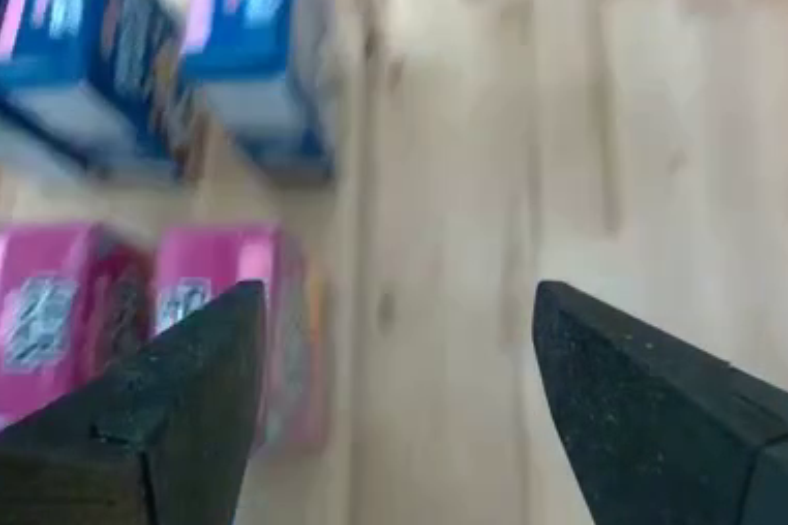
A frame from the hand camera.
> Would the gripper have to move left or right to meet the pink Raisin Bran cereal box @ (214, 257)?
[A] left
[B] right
A
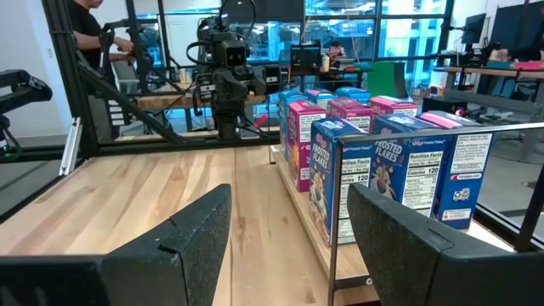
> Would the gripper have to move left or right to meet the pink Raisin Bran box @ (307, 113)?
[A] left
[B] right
B
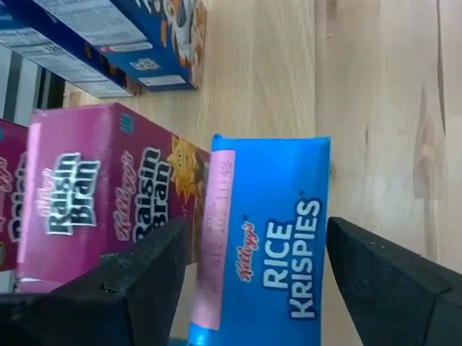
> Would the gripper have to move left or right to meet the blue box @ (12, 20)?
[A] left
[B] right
A
